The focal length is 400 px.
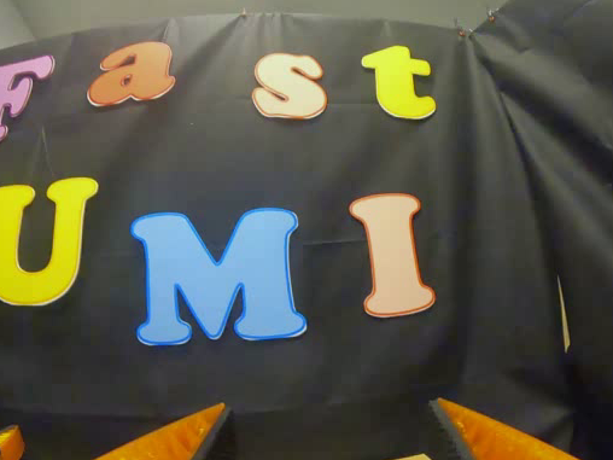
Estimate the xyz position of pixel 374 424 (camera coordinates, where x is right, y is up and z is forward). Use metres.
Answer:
(0.140, -0.463, 0.714)

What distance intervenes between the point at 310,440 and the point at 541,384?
552mm

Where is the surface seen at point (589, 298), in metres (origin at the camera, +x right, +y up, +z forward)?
(0.623, -0.166, 0.678)

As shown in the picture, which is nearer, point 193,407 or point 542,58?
point 193,407

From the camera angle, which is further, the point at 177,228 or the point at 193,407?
the point at 177,228

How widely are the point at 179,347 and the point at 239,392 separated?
0.160 m

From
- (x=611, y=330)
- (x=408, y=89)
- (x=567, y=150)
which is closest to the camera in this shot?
(x=611, y=330)

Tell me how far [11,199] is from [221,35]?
0.758 meters

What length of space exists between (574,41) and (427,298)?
0.858 m

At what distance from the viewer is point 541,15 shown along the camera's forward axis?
0.817m

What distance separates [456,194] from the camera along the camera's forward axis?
0.890 meters

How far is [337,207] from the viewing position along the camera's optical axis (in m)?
0.846

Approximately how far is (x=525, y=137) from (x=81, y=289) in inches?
45.44

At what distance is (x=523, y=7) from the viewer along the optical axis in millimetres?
880

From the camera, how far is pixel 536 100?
2.796 feet

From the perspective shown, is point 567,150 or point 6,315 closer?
point 6,315

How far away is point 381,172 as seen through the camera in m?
0.888

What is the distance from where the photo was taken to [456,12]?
48.17 inches

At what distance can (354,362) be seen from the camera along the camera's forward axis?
2.461 feet

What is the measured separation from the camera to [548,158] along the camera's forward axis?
82.4cm

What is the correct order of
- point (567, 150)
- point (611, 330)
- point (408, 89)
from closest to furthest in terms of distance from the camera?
point (611, 330) → point (567, 150) → point (408, 89)

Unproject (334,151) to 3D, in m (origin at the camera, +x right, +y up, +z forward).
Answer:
(0.065, 0.208, 0.889)

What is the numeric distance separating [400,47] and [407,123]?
34.7 cm
